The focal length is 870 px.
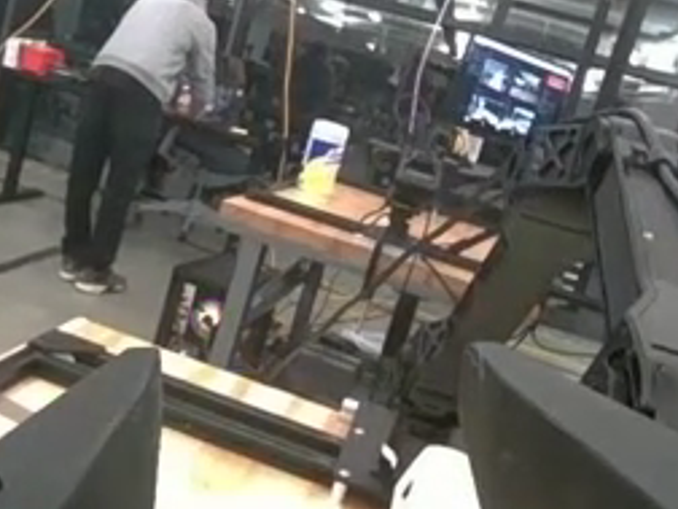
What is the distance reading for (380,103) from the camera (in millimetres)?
4675

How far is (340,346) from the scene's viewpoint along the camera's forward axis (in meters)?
2.943

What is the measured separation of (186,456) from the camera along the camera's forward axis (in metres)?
0.761

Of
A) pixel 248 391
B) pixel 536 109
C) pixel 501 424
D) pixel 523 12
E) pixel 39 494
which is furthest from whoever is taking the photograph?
pixel 523 12

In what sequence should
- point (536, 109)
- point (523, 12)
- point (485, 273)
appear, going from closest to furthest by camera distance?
1. point (485, 273)
2. point (536, 109)
3. point (523, 12)

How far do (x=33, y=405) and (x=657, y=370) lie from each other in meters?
0.569

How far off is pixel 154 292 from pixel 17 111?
4.623 ft

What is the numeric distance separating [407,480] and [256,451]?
169 mm

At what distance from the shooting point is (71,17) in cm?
467.2

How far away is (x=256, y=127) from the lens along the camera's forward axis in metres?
4.394

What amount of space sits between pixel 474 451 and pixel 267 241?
1.858 metres

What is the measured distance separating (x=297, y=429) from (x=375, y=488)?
0.112 meters

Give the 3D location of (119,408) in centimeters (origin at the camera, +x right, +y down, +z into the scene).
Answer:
(-2.1, 1.5, 8.3)

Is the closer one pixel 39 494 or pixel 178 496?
pixel 39 494

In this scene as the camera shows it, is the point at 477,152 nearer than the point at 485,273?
No

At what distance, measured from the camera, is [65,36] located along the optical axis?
4.653m

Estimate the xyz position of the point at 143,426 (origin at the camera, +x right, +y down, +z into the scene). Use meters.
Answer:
(-0.020, 0.018, 0.089)

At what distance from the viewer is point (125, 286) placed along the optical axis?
12.061ft

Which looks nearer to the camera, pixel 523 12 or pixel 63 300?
pixel 63 300

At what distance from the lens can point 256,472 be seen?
77.6 centimetres

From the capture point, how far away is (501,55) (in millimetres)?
3124

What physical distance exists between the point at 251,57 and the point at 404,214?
2.888 m

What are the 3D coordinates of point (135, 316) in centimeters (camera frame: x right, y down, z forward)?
(-80.8, 24.3, 338.7)
